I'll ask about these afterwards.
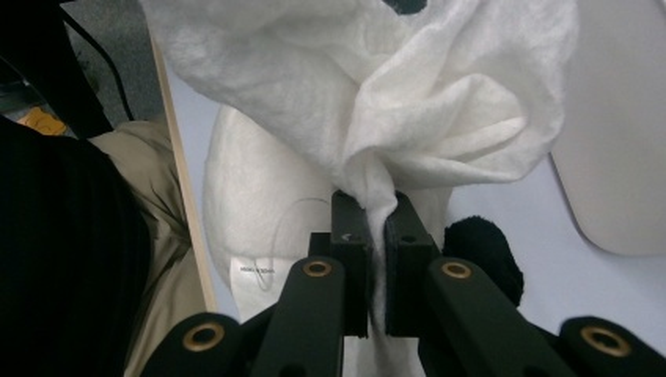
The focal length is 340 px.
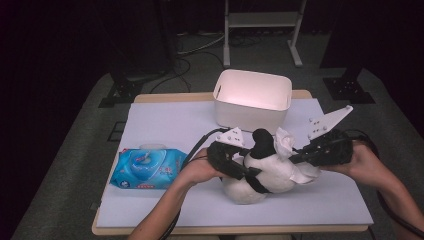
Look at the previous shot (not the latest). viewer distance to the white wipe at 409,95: 9 cm.
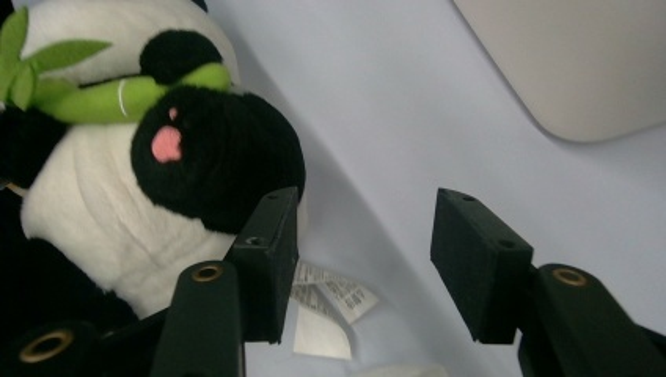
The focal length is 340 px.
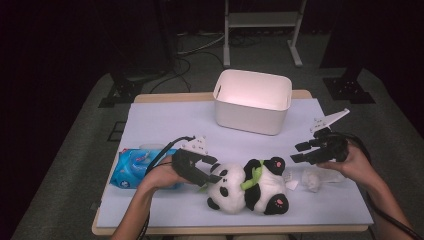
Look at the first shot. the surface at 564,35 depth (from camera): 8 cm.
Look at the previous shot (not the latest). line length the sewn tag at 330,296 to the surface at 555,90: 19 cm.
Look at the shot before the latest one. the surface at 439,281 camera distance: 20 cm.
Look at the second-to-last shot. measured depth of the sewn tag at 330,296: 21 cm.
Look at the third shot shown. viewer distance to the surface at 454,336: 19 cm.
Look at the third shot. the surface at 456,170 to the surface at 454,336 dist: 10 cm.
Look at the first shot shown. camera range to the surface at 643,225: 23 cm.
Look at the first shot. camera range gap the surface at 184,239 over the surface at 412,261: 36 cm.
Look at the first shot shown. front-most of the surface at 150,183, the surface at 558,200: The surface at 558,200.
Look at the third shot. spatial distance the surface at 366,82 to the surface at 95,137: 19 cm.
